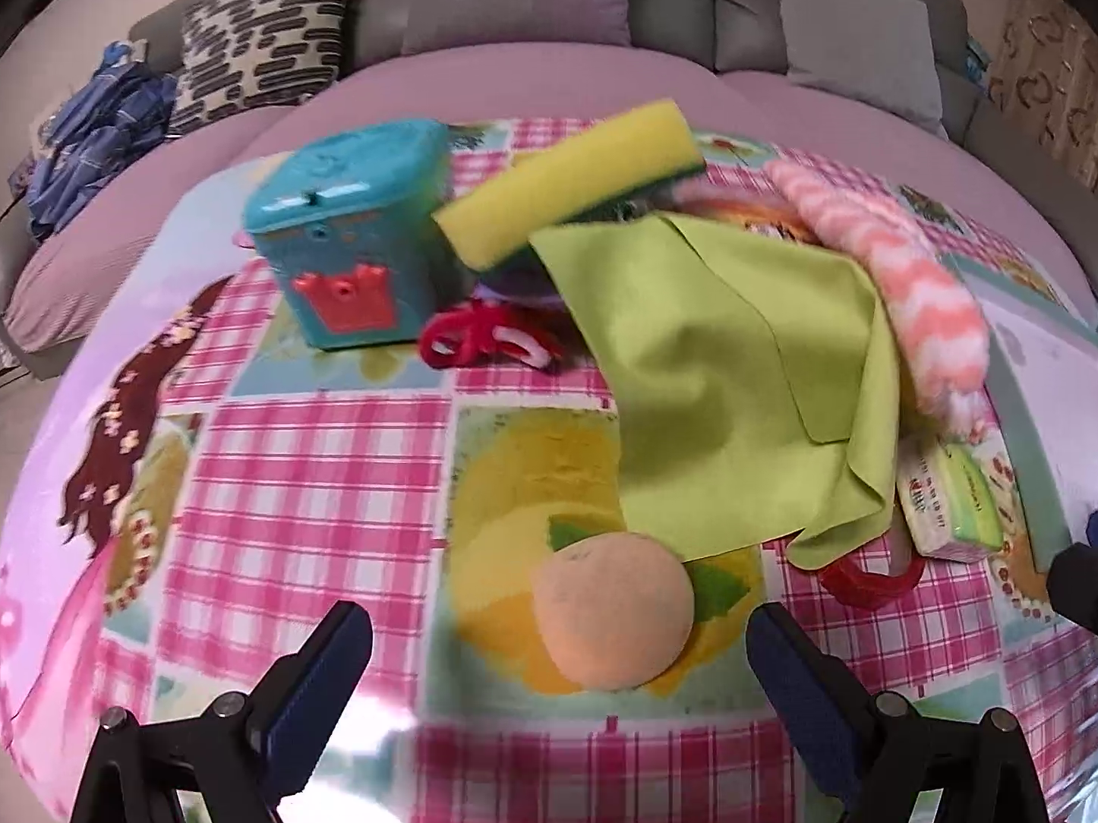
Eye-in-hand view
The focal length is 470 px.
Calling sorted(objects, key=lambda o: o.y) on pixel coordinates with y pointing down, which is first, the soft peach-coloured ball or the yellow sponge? the yellow sponge
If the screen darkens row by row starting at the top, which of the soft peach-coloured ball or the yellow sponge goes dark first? the yellow sponge
